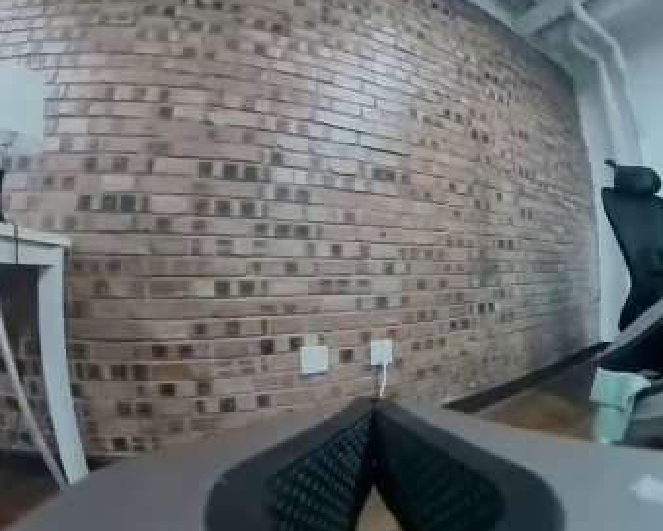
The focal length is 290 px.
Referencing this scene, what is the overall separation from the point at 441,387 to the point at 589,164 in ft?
7.077

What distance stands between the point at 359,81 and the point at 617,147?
1.888 m

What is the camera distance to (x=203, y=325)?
86.3 centimetres

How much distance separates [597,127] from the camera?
1.670 m

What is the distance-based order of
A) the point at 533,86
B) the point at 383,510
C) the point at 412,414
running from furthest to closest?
the point at 533,86 > the point at 383,510 > the point at 412,414

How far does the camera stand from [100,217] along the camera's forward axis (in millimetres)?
764

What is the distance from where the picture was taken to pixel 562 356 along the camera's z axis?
1.503 metres

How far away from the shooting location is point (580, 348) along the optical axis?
1593 mm

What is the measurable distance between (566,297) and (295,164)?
1804mm

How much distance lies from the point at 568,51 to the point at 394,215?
251.6 cm

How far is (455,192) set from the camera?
1.212m

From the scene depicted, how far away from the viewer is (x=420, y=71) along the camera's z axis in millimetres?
1170

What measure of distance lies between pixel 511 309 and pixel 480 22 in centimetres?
177.5

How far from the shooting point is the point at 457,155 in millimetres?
1226

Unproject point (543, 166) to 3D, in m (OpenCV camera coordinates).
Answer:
(1.297, -0.612, 1.483)

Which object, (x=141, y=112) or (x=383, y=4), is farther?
(x=383, y=4)

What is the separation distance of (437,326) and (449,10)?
1754 millimetres

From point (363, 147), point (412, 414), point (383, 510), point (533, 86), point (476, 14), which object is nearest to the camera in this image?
point (412, 414)

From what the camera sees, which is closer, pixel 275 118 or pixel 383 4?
pixel 275 118

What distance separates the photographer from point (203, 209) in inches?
34.29

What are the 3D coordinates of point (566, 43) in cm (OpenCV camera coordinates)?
(179.0, -174.8, 151.0)

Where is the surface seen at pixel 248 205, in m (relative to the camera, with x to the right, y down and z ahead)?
(-0.265, -0.187, 0.918)

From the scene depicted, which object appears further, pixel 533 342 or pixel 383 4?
pixel 533 342
